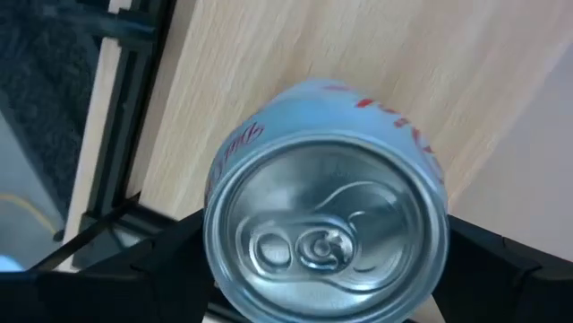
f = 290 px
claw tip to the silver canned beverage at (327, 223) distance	1.6 inches
